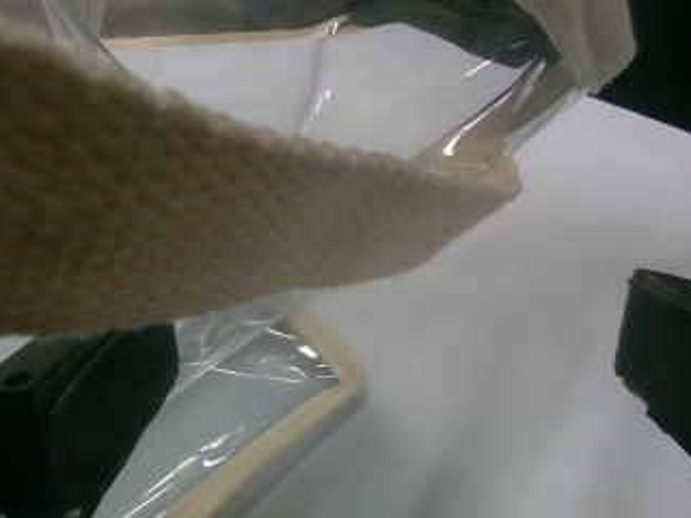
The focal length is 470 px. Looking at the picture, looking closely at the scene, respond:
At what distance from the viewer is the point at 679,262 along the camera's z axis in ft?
0.988

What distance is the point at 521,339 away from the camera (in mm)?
218

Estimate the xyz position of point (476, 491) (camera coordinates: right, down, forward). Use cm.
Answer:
(4.4, 7.8, 15.7)

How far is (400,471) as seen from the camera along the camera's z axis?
0.518 feet

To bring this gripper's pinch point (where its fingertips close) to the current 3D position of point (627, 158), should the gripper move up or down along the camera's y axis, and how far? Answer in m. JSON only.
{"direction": "up", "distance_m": 0.099}

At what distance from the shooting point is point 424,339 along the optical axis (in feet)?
0.680

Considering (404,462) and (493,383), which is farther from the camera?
(493,383)

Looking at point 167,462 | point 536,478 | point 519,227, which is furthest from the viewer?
point 519,227

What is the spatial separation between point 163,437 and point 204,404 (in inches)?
0.64

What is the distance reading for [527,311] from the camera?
0.770 ft

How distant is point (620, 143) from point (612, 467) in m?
0.381

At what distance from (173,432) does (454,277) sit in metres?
0.154

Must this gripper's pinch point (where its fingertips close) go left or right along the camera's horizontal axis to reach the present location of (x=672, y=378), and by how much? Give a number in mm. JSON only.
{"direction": "right", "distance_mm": 40}

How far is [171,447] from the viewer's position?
14.6 centimetres

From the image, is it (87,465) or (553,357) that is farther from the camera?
(553,357)

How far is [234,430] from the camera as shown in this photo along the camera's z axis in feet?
0.505

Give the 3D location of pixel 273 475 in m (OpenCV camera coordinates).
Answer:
(-0.023, 0.068, 0.146)

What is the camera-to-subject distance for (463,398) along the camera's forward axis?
0.611ft

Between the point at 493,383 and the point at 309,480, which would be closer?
the point at 309,480

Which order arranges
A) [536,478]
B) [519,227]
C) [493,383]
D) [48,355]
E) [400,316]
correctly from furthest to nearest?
[519,227], [400,316], [493,383], [536,478], [48,355]

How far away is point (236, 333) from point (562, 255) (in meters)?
0.201

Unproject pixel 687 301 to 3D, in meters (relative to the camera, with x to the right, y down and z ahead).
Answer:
(0.052, 0.006, 0.070)

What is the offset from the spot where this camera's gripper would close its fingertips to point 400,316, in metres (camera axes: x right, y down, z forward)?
(0.015, 0.019, 0.102)

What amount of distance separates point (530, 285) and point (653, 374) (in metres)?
0.183

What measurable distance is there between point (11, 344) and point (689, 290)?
20.0 cm

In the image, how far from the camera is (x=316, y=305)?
0.212 meters

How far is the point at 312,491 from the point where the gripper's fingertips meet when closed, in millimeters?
77
